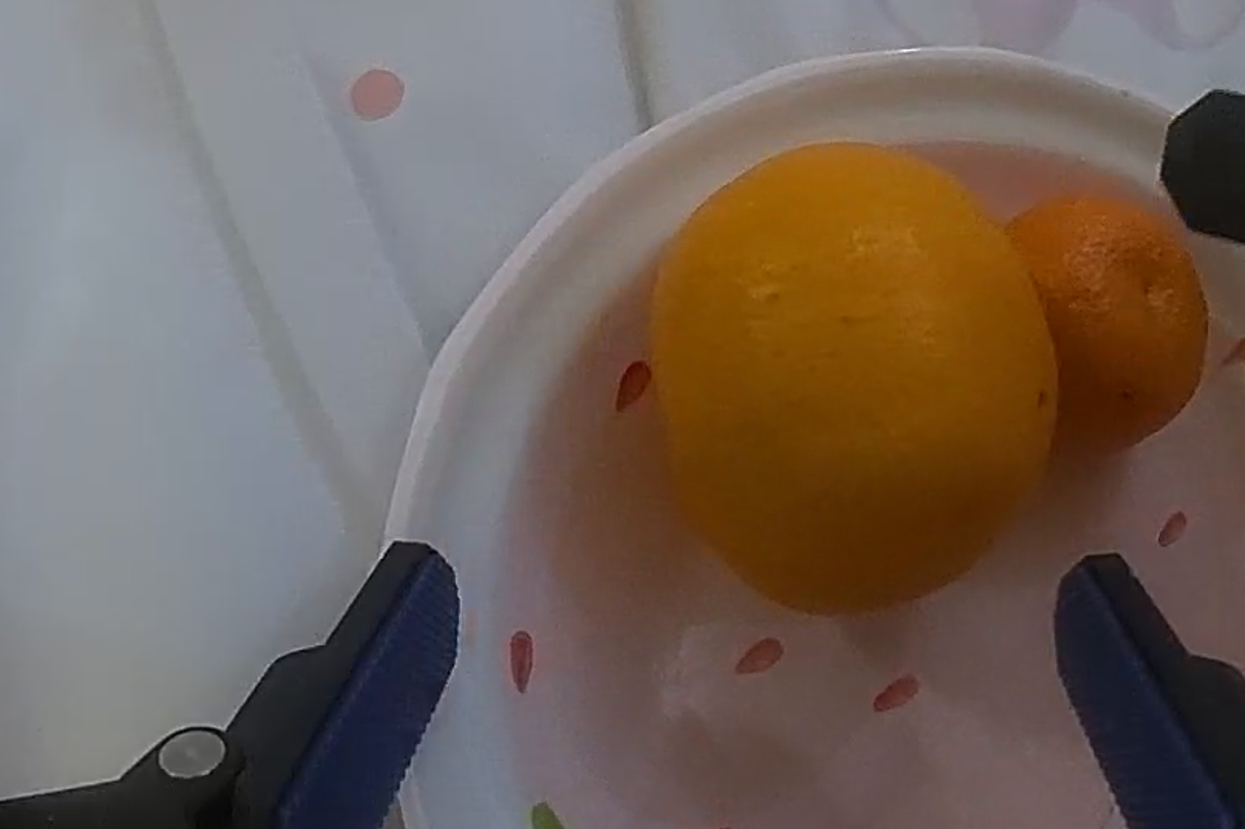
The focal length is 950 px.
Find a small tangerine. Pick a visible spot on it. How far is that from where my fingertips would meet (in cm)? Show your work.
Where the fingertips would meet: pixel (751, 563), depth ≈ 13.1 cm
Small tangerine: pixel (1111, 312), depth ≈ 14.4 cm
Forward = object depth - fingertip depth = 14.4 - 13.1 = 1.3 cm
Right of the fingertips ≈ 5.7 cm
Down from the fingertips ≈ -3.5 cm
Total distance = √(forward² + right² + down²) = √(1.3² + 5.7² + (-3.5)²) = 6.8 cm
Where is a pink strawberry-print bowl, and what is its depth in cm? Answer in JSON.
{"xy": [470, 406], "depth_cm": 13.3}
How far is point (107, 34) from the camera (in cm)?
14.7
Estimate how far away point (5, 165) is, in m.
0.133
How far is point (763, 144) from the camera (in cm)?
15.3
